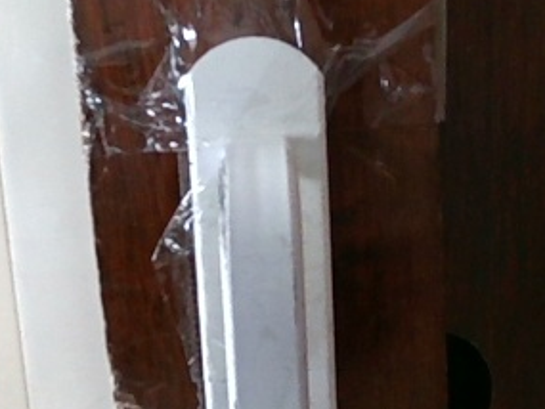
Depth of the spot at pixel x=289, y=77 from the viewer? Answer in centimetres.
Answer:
Approximately 14.8 cm.
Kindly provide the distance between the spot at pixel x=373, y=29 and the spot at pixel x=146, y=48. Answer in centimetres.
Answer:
I'd say 5.0 cm.
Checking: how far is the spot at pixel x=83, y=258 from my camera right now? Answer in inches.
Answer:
Estimated at 9.5 in.
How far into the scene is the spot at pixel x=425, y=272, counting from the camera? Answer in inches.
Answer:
6.9 in.
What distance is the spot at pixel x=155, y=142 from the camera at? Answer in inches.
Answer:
I'd estimate 6.5 in.
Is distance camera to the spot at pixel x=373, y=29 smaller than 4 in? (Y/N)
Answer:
N
